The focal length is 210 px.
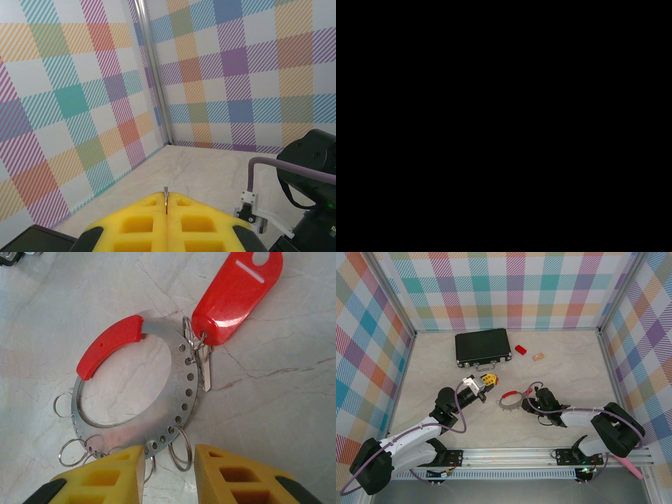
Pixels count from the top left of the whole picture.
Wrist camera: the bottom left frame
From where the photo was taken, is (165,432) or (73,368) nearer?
(165,432)

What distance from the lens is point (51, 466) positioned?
0.687ft

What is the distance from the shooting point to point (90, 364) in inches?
6.38

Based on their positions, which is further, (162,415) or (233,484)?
(162,415)

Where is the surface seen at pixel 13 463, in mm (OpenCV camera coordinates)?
(-207, 116, 279)

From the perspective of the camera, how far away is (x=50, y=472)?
0.687 feet

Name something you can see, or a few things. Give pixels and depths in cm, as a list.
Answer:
- red plastic key tag (236,297): 8.8 cm

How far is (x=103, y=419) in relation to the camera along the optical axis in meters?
0.160

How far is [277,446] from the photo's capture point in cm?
8.5

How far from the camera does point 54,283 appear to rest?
235mm

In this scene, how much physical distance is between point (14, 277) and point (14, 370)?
0.159 meters

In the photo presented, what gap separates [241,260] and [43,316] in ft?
0.806

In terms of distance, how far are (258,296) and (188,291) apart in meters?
0.045

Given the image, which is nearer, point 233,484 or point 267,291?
point 233,484

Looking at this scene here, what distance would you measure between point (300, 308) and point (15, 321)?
1.234 ft

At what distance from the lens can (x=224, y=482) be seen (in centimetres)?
6.1

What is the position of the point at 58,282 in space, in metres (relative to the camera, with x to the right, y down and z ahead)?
(-0.120, -0.108, 0.228)

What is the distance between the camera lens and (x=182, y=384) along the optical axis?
11.4cm
